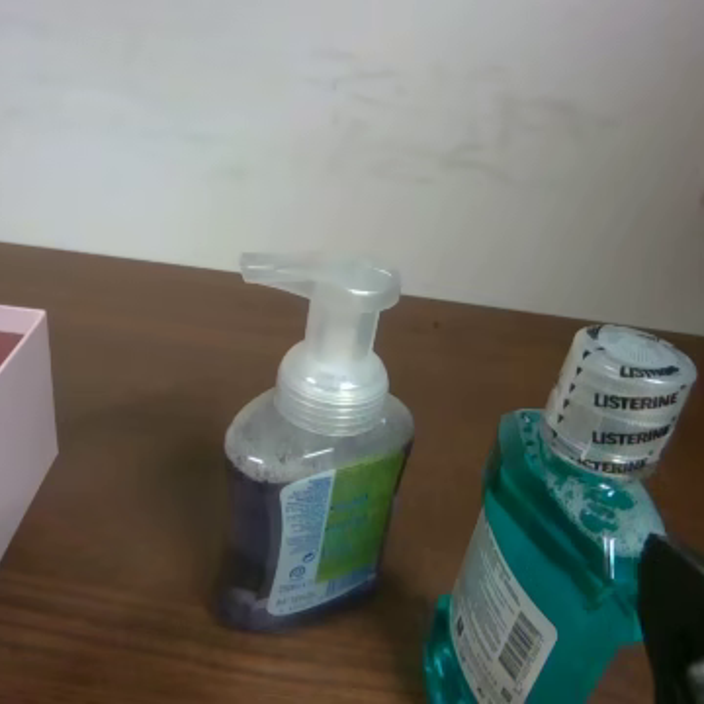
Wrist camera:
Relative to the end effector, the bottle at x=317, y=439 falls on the right.
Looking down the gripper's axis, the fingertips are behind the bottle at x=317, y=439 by 12.6cm.
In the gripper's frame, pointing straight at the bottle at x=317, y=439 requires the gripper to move down.
